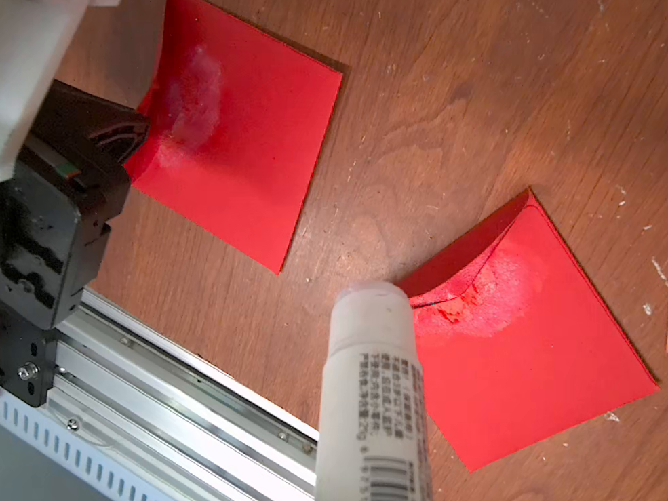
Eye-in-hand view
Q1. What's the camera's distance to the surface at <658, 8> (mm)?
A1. About 171 mm

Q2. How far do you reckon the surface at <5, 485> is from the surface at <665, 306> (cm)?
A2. About 52.4 cm

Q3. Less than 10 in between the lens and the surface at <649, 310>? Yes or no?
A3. Yes

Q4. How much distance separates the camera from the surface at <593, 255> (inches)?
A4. About 7.8 in

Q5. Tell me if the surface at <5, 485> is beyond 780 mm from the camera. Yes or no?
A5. No

